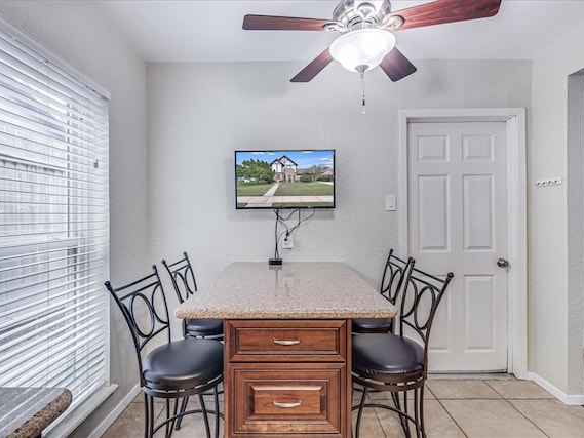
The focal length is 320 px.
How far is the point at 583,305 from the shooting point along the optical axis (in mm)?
2093

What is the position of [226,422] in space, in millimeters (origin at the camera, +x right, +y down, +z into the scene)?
(-256, 793, 1231)

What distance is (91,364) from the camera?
1.77 metres

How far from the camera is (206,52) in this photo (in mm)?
2310

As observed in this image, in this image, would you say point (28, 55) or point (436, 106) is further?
point (436, 106)

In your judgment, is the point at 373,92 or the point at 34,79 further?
the point at 373,92

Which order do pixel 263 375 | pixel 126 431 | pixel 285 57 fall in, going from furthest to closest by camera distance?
pixel 285 57 > pixel 126 431 > pixel 263 375

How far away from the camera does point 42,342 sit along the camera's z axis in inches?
55.7

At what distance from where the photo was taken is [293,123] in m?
2.44

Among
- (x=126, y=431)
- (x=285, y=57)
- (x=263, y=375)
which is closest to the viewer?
(x=263, y=375)

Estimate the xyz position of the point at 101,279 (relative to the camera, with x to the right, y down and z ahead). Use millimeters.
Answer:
(-1136, 360, 1876)

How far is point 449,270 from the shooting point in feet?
8.14

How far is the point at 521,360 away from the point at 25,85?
345 centimetres

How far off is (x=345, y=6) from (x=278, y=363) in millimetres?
1493

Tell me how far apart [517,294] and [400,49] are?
6.67ft

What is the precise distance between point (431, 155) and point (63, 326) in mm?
2609

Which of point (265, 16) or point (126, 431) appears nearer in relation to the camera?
point (265, 16)

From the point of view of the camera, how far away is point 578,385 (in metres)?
2.09

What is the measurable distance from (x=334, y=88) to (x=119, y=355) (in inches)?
94.3

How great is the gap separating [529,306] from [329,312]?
206 centimetres

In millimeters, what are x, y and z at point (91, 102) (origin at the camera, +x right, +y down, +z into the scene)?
(-1137, -665, 1790)

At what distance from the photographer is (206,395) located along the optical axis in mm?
2212

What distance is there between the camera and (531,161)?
2.39m
